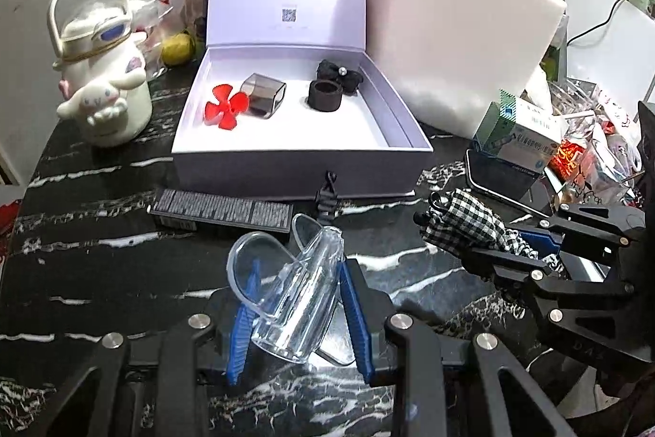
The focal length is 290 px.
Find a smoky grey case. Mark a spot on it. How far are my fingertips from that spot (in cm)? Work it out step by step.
Where the fingertips would meet: at (296, 266), depth: about 13.1 cm
Smoky grey case: at (265, 93), depth: about 32.0 cm
Ahead = object depth - fingertip depth = 32.0 - 13.1 = 18.9 cm
Right of the fingertips: about -3.6 cm
Down from the fingertips: about -14.5 cm
Straight-line distance = sqrt(ahead^2 + right^2 + down^2) = sqrt(18.9^2 + (-3.6)^2 + (-14.5)^2) = 24.1 cm
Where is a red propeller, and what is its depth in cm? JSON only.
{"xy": [225, 109], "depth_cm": 31.1}
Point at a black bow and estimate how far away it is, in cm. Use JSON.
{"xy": [338, 72], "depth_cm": 37.4}
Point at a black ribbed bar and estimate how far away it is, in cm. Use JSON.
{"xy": [222, 213], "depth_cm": 22.5}
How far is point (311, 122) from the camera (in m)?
0.341
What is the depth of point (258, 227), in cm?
22.0
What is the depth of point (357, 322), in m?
0.085
